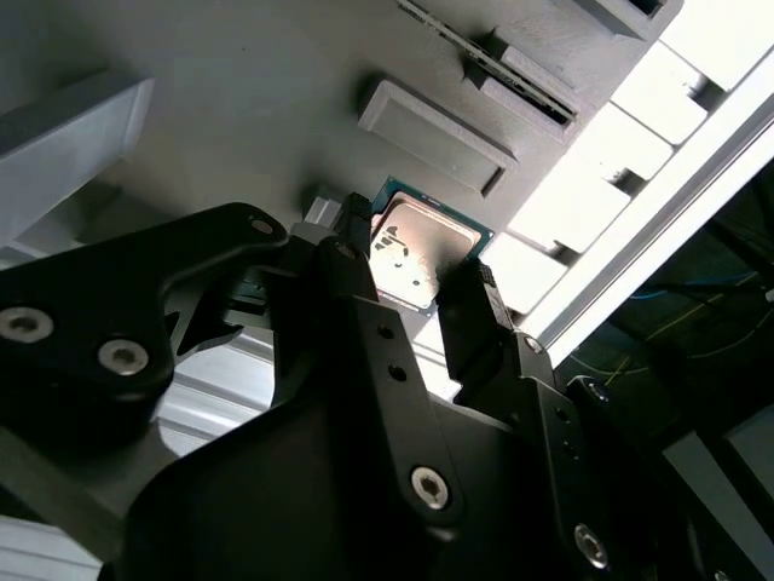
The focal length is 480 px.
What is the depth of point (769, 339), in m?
1.35
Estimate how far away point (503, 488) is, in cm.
7.7
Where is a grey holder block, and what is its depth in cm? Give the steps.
Pixel: (399, 115)
Edge pixels: (369, 100), (504, 175)
Apparent size = √((504 − 369)² + (175 − 100)²) = 154 px
Actual size ≈ 5.5 cm
Distance from the camera = focal length × actual size ÷ apparent size = 480 × 5.5 ÷ 154 = 17.1 cm
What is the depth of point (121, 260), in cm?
8.0
